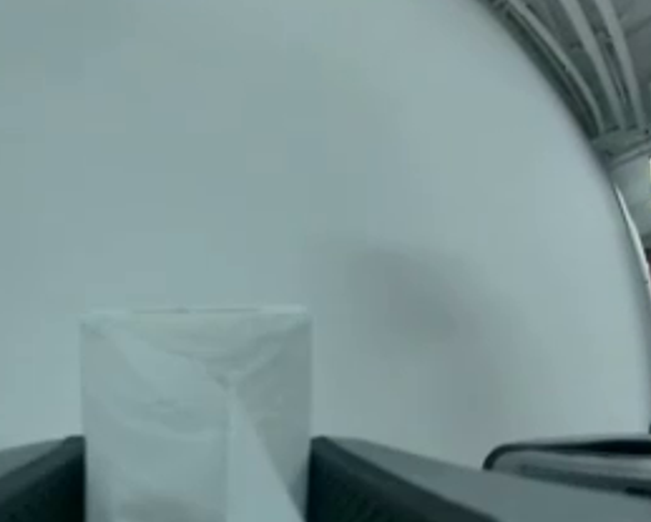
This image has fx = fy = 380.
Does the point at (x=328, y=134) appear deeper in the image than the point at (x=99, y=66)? Yes.
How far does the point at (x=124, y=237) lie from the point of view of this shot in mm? Approx. 164 millimeters.
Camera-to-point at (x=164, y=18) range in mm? Approx. 226 millimeters.
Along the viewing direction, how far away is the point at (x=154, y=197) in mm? Approx. 182 millimeters.
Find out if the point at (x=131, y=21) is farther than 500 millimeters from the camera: No.
